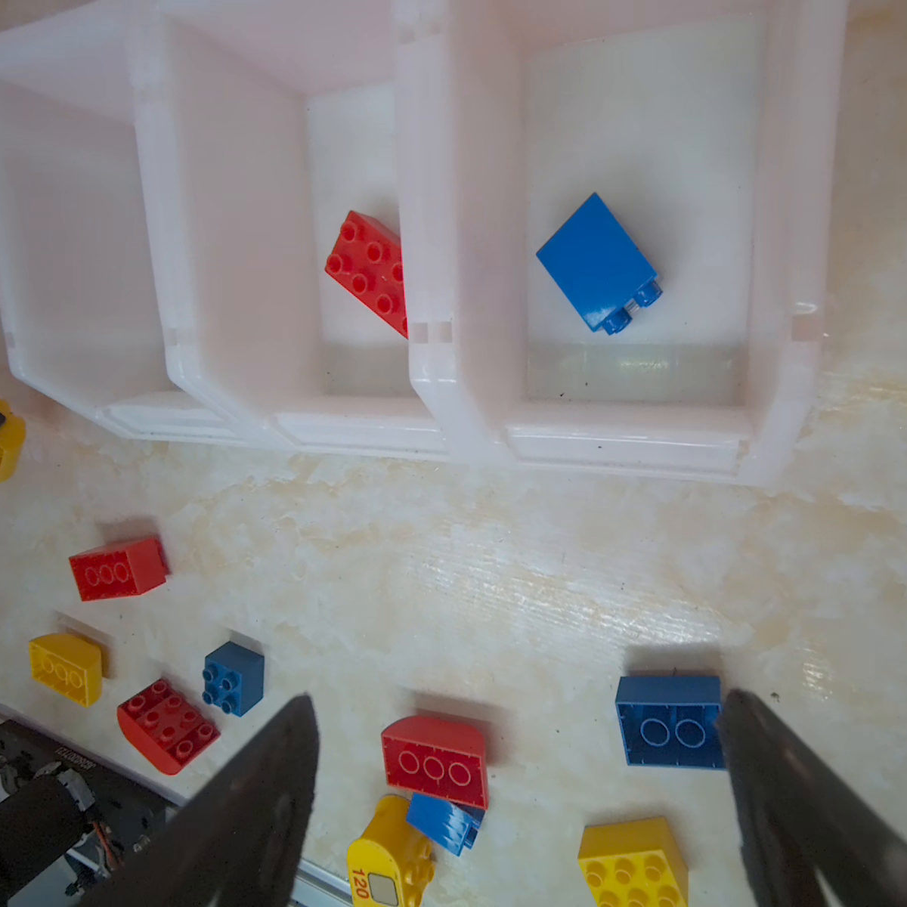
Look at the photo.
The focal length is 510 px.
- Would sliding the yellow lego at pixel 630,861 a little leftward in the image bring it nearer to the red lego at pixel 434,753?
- yes
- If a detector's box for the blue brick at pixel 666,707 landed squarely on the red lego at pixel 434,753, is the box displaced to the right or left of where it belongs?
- left
